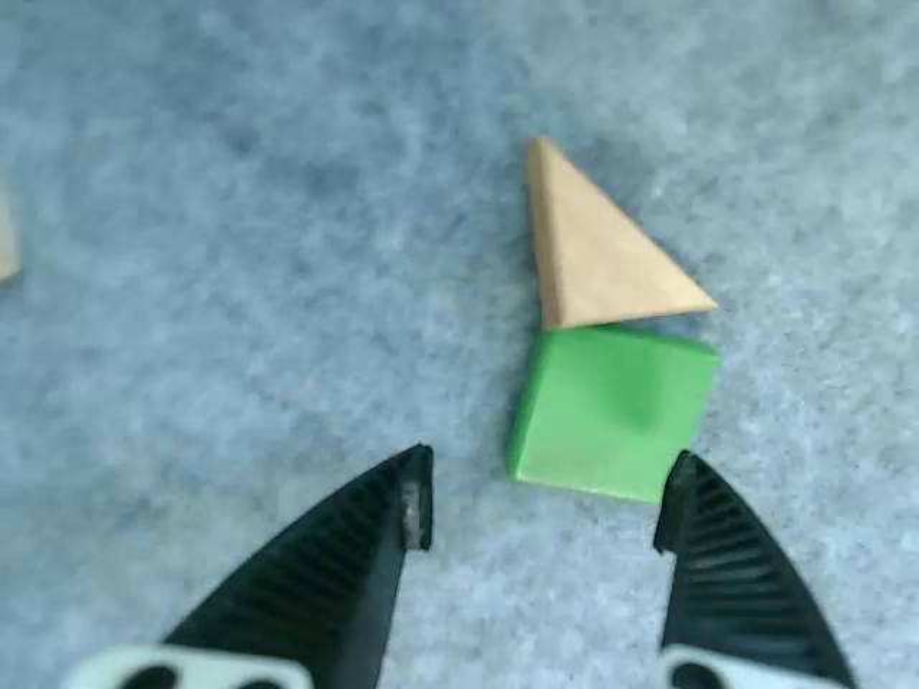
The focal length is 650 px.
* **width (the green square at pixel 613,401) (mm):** 35
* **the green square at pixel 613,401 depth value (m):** 0.129
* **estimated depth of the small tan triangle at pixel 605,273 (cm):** 12.1
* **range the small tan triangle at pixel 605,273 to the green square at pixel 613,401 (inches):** 1.0
